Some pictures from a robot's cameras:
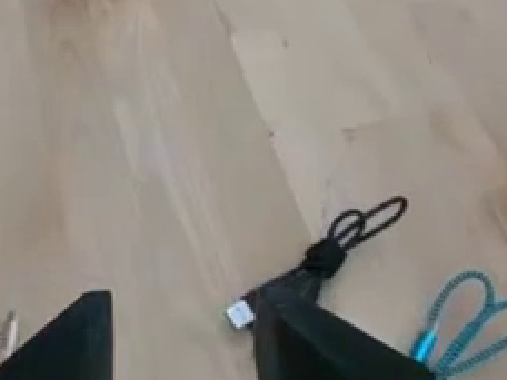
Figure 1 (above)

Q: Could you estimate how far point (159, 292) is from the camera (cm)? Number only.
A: 40
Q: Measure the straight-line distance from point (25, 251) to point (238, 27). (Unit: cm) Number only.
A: 23
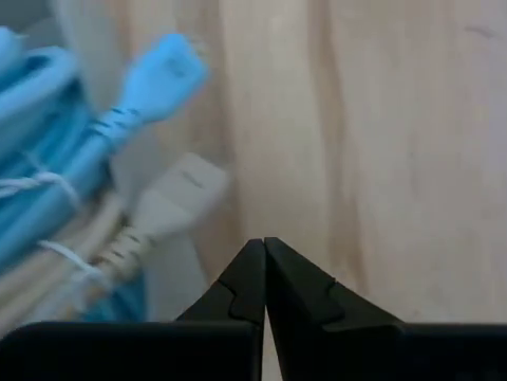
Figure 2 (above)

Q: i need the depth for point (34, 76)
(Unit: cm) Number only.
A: 10
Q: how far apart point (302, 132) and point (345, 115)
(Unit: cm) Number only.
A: 2
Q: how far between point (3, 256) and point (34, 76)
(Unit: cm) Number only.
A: 6
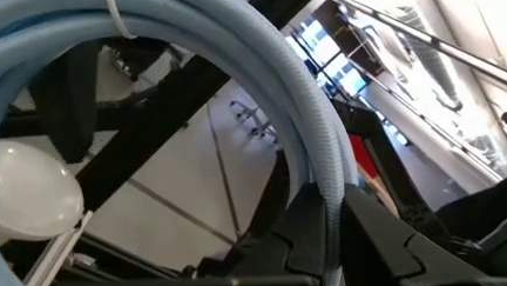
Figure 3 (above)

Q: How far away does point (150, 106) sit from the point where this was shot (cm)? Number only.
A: 41
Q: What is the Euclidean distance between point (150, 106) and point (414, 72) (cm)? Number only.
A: 499
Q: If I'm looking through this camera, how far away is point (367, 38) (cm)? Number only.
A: 486
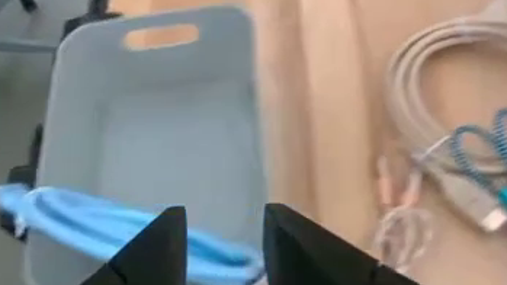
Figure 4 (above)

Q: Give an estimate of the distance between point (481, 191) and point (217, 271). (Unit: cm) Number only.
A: 19
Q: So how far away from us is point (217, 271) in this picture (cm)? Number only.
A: 22
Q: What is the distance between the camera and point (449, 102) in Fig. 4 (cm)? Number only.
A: 37
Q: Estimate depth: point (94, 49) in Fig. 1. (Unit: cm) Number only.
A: 50
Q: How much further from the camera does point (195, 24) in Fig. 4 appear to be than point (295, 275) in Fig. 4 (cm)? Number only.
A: 25
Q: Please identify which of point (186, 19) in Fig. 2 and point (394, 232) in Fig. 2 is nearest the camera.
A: point (394, 232) in Fig. 2
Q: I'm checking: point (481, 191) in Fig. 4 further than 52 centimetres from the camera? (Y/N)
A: N.
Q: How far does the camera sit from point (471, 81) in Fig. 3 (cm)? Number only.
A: 467
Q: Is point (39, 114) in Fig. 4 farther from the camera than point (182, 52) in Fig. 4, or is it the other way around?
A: point (39, 114) in Fig. 4
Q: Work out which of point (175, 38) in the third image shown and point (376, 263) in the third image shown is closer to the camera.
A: point (376, 263) in the third image shown
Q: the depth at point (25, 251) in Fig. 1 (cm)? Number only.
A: 40
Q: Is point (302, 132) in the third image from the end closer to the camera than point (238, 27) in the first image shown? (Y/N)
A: Y.
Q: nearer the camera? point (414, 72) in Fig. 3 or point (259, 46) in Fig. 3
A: point (259, 46) in Fig. 3
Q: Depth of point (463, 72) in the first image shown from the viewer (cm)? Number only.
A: 53
